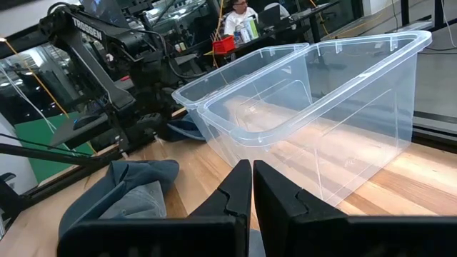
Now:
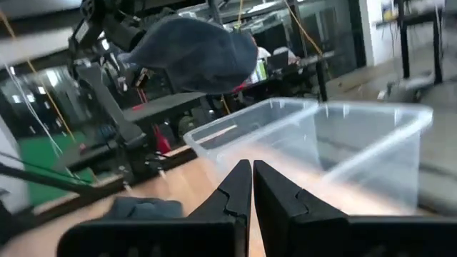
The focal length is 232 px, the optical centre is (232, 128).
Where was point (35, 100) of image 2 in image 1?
[22, 82]
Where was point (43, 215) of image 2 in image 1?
[47, 189]
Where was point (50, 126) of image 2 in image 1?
[43, 108]
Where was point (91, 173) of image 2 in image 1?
[90, 147]
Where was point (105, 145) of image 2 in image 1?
[98, 117]
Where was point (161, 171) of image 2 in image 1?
[155, 136]
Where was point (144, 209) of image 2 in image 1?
[139, 168]
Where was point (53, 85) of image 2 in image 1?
[39, 65]
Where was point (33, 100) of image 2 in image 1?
[20, 82]
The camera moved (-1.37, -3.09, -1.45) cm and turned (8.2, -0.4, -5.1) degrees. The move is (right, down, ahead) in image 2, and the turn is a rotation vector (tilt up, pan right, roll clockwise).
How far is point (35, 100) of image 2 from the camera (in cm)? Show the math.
In image 1: (22, 82)
Lens distortion: small
Corrected for the turn = (22, 82) rotated by (-8.2, 0.4, 5.1) degrees = (33, 98)
Parallax in x = 33 - 35 = -2 px, too small to triangulate
Depth: about 327.5 cm
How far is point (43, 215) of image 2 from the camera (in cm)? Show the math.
In image 1: (47, 189)
Lens distortion: small
Corrected for the turn = (47, 189) rotated by (-8.2, 0.4, 5.1) degrees = (35, 208)
Parallax in x = 35 - 43 = -8 px, too small to triangulate
Depth: about 66.5 cm
